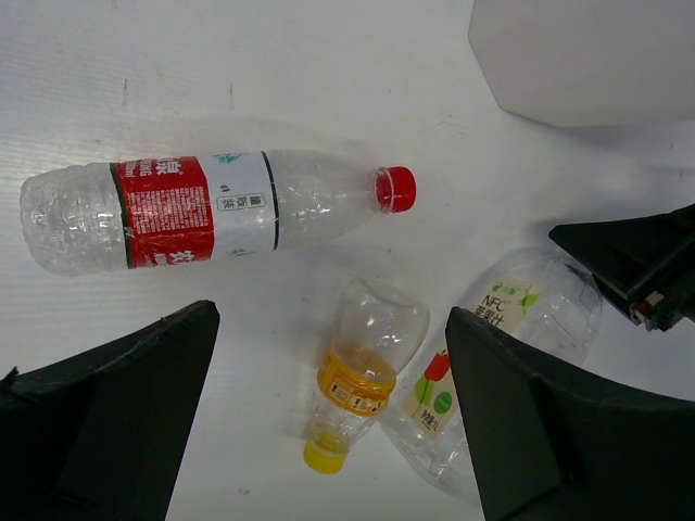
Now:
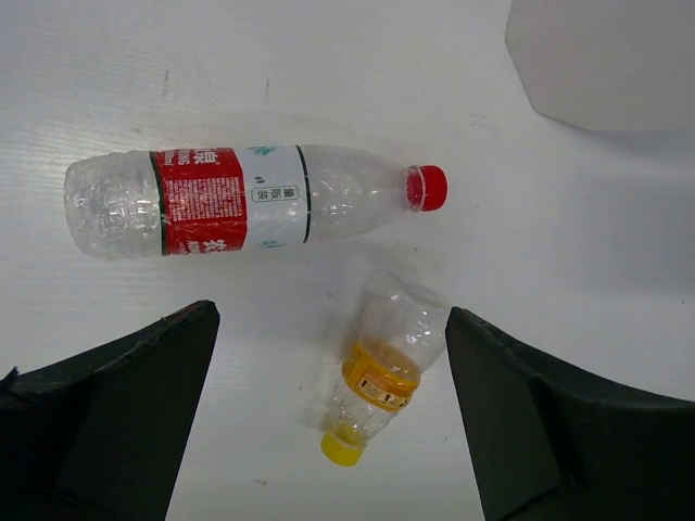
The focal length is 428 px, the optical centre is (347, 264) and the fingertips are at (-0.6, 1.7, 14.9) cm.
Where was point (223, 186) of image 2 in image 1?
[187, 196]
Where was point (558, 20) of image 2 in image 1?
[519, 18]
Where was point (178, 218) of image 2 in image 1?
[142, 231]
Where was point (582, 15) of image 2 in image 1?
[541, 14]
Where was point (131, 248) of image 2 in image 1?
[95, 262]
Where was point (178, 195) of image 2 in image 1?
[141, 208]
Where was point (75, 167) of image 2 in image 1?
[31, 182]
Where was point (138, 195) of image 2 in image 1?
[98, 209]
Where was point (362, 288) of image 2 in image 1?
[336, 292]
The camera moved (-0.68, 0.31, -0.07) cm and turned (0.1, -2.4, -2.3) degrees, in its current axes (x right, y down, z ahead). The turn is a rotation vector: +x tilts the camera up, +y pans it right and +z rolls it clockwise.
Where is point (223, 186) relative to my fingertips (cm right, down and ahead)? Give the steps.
Match in image 1: (187, 196)
Lens distortion: small
Without the rotation = (187, 196) rotated by (-0.1, 2.4, 2.3) degrees = (210, 192)
Parallax in x = 210 - 223 = -13 px
Pixels from centre = 210 - 347 = -137 px
Depth = (focal length * move right - pixels from centre * move ahead) / parallax = (428 * (-0.68) - (-137) * (-0.07)) / (-13) = (-291.04 - 9.59) / (-13) = -300.63 / (-13) = 23.1 cm
Right of the camera = (x - centre x) * depth / focal length = (223 - 347) * 23.1 / 428 = -6.7 cm
Down from the camera = (y - centre y) * depth / focal length = (186 - 264) * 23.1 / 428 = -4.2 cm
Offset = (right, down, depth) - fingertips = (-6.7, -4.2, 23.1) - (-0.6, 1.7, 14.9) = (-6.1, -5.9, 8.2) cm
Between the fingers? no
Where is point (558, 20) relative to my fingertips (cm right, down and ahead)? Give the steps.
Match in image 1: (519, 18)
Lens distortion: small
Without the rotation = (519, 18) rotated by (-0.1, 2.4, 2.3) degrees = (550, 22)
Parallax in x = 550 - 558 = -8 px, too small to triangulate
Depth ~ 27.9 cm
Right of the camera ~ 14.0 cm
Down from the camera ~ -16.2 cm
Offset = (right, down, depth) - fingertips = (14.0, -16.2, 27.9) - (-0.6, 1.7, 14.9) = (14.6, -17.9, 13.0) cm
Between the fingers? no
